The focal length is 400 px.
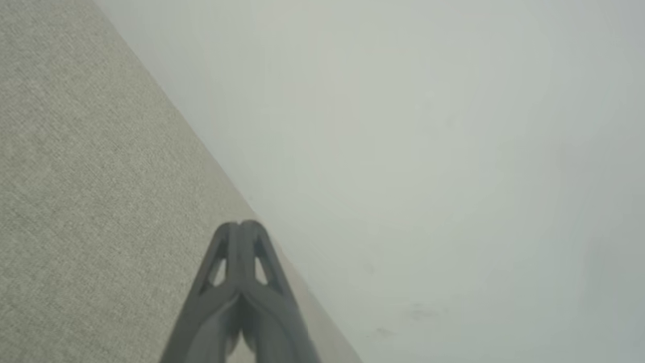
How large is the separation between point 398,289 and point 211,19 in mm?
627

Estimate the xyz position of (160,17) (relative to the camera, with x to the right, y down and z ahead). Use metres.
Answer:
(-0.222, -0.228, 0.528)

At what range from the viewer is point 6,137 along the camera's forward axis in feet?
0.589

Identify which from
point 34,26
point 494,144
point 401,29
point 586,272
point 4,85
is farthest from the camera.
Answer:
point 586,272

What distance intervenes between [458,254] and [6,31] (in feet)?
2.562

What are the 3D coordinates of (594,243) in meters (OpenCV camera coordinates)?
(0.519, 0.120, 0.829)

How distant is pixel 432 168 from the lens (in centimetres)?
69.7

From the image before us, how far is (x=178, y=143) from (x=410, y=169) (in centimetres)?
44.1

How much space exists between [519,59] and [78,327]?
2.111ft

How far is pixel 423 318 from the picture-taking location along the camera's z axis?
2.965ft

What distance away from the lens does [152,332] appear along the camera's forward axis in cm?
21.7

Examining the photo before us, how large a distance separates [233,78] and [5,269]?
471mm

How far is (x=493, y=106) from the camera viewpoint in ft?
2.133

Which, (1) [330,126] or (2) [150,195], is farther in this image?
(1) [330,126]

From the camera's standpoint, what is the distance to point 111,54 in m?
0.313

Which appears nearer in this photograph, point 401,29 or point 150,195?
point 150,195

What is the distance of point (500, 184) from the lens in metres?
0.728

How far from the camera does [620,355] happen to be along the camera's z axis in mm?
1044

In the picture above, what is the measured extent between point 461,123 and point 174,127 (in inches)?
18.26

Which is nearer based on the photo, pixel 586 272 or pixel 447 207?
pixel 447 207

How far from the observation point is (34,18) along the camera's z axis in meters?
0.240

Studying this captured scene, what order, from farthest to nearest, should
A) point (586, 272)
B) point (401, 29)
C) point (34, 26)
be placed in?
point (586, 272), point (401, 29), point (34, 26)

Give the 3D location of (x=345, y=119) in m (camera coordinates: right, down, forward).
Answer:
(0.035, -0.095, 0.634)
